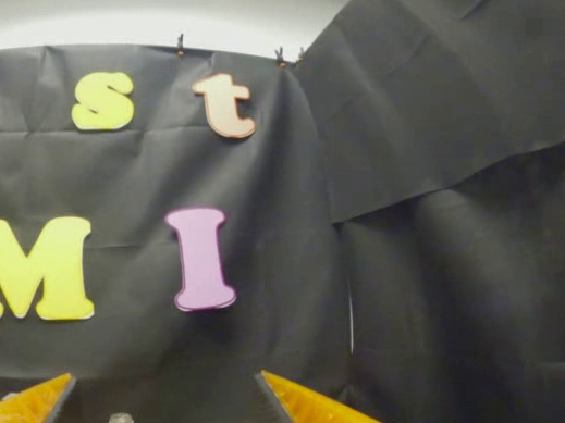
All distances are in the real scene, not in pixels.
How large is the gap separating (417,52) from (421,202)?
0.434 metres

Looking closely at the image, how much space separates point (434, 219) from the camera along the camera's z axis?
762mm

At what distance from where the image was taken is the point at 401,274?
2.766ft

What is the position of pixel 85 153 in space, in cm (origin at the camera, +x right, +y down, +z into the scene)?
(-53.9, -19.9, 86.0)

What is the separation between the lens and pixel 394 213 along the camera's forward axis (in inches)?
34.78

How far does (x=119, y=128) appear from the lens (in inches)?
36.79

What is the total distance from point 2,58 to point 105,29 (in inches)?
17.53

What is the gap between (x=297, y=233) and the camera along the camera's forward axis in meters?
1.034

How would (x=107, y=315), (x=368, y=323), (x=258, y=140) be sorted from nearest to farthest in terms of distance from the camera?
(x=107, y=315) < (x=368, y=323) < (x=258, y=140)

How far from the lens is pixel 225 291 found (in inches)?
35.08

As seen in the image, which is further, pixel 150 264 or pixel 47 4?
pixel 47 4

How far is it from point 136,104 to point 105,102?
10.1 cm

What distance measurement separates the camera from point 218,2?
168.4 centimetres

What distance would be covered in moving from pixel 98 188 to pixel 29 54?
662mm

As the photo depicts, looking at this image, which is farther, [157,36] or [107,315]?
[157,36]

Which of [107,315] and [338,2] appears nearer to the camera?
[107,315]

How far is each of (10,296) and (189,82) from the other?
0.950 m

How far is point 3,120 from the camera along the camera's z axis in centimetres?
76.8

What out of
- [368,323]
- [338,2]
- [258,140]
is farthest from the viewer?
[338,2]

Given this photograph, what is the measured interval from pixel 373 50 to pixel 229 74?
1.747 feet

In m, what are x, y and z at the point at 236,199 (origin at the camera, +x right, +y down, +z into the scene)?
(-0.128, -0.038, 0.987)

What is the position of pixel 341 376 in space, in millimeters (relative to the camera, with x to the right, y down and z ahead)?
(212, 535, 932)

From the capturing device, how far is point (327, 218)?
1088mm
